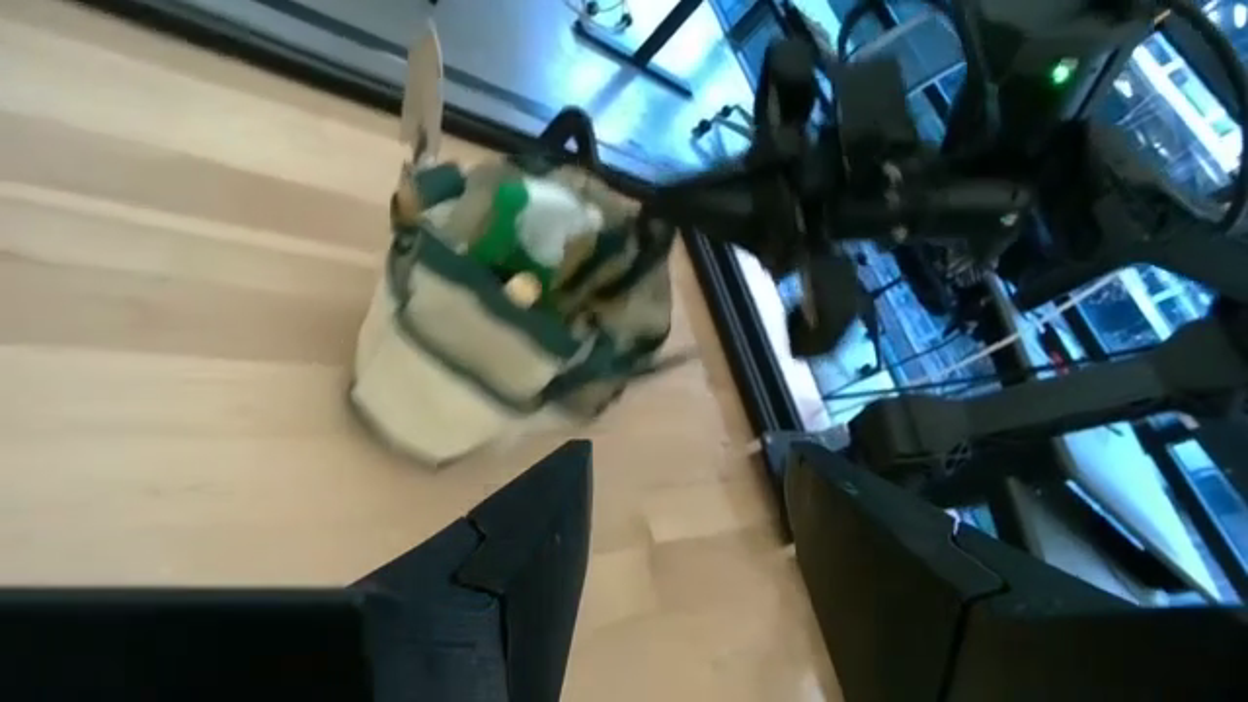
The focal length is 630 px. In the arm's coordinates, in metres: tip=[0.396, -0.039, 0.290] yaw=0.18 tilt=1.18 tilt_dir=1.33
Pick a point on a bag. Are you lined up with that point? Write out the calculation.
Bag: at (482, 369)
Going straight down, the gripper lands at: (187, 693)
Gap right in the picture ≈ 0.058 m
Gap up in the picture ≈ 0.151 m
Picture right, in the arm's axes = (cos(yaw), sin(yaw)) = (cos(0.18), sin(0.18)) = (0.984, 0.179)
Picture up, in the arm's axes = (-sin(yaw), cos(yaw)) = (-0.179, 0.984)
Move = gap right × picture right + gap up × picture up = 0.058 × (0.984, 0.179) + 0.151 × (-0.179, 0.984) = (0.030, 0.159) m
Target = tip + move = (0.396, -0.039) + (0.030, 0.159) = (0.426, 0.120) m
Length of the move = √(0.030² + 0.159²) = 0.162 m
Lined up (within 0.02 m)? 0.162 ≥ 0.02, so no
